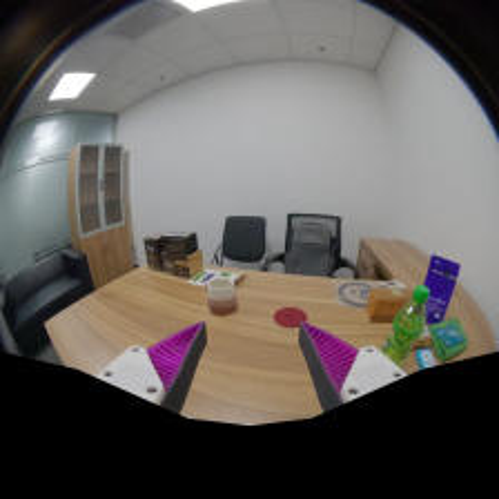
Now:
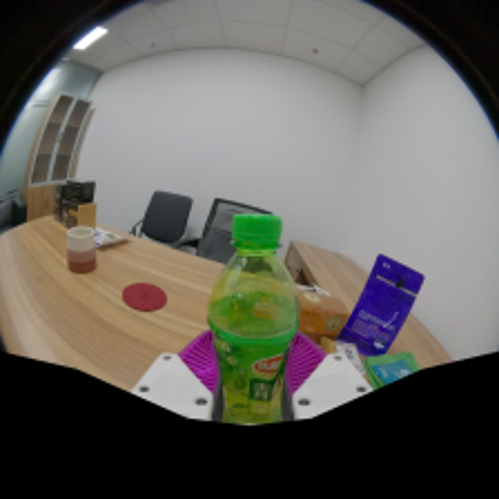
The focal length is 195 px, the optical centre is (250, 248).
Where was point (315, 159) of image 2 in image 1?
[361, 156]
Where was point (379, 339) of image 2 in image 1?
[437, 312]
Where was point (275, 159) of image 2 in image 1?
[327, 165]
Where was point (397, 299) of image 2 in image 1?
[445, 283]
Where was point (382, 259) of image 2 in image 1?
[434, 258]
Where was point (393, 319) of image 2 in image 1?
[444, 297]
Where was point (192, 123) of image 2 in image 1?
[241, 147]
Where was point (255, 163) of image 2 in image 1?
[311, 173]
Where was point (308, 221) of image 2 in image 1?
[370, 215]
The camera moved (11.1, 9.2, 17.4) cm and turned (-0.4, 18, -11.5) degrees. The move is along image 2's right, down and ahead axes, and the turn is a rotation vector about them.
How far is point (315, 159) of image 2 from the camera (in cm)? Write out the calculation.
Match in image 1: (361, 156)
Lens distortion: too large to triangulate
Depth by eye ~ 144.0 cm
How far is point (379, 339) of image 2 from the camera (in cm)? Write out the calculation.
Match in image 1: (437, 312)
Lens distortion: too large to triangulate
Depth by eye ~ 29.4 cm
